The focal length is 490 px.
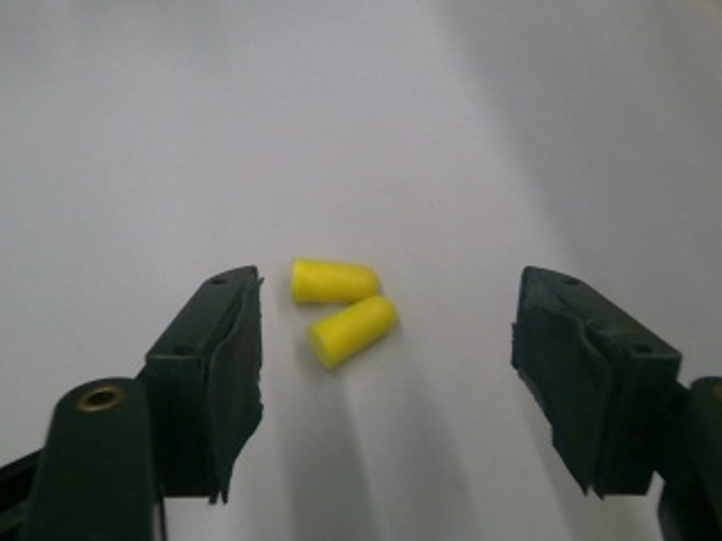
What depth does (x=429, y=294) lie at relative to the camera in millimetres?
148

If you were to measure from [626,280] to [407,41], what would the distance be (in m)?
0.127

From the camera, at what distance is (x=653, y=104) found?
0.634 feet

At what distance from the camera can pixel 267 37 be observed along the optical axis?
0.658 ft

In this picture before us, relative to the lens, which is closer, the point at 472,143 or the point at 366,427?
the point at 366,427

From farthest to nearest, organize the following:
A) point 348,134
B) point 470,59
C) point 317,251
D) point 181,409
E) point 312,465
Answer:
point 470,59 → point 348,134 → point 317,251 → point 312,465 → point 181,409

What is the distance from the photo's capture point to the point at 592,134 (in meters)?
0.184

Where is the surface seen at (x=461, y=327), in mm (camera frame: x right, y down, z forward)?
(29, 17, 143)

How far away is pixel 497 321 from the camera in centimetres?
14.5

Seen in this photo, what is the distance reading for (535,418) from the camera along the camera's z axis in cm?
13.2

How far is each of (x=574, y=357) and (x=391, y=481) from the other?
2.51 inches

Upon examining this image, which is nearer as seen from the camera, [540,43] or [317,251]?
[317,251]

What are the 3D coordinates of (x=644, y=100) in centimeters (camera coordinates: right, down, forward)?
(11.1, -6.7, 19.4)

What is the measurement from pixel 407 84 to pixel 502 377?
11.8cm

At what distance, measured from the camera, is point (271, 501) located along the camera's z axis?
11.8 centimetres

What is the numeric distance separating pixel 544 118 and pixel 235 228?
12.2 centimetres

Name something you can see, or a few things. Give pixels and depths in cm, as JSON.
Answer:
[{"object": "earplugs", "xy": [355, 332], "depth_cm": 13.3}]

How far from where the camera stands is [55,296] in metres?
0.140
